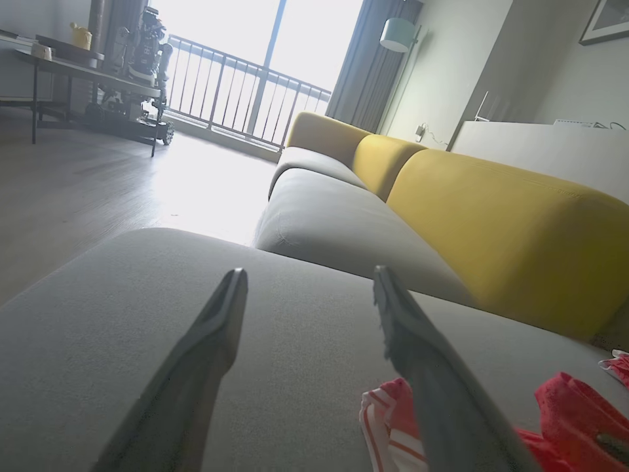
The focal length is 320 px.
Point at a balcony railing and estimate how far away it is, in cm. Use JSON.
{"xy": [242, 98], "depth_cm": 350.6}
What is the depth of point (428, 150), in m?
1.546
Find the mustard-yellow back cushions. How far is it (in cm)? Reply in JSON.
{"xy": [510, 236], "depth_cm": 80.9}
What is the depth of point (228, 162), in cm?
271.9
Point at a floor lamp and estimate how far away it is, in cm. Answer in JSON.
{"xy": [400, 33], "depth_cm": 279.6}
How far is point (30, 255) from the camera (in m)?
0.913
